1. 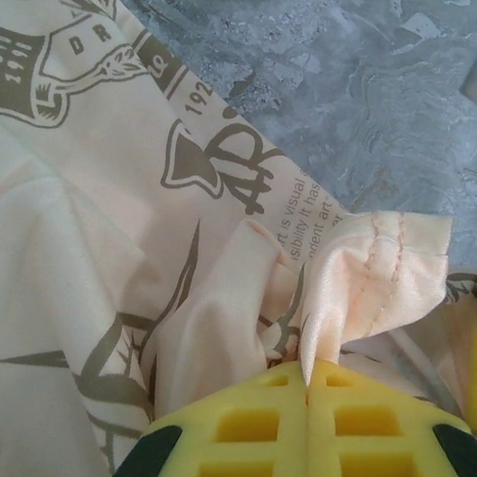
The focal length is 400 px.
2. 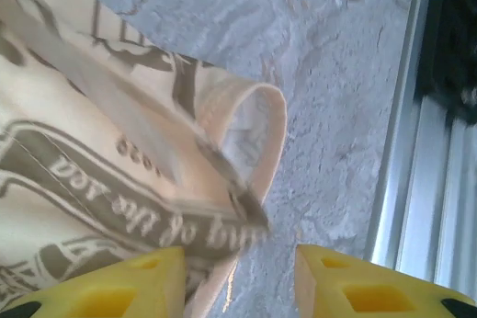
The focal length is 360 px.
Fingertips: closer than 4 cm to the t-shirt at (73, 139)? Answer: no
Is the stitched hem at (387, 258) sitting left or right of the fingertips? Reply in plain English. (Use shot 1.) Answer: Compared with the jaws, the stitched hem at (387, 258) is off to the right.
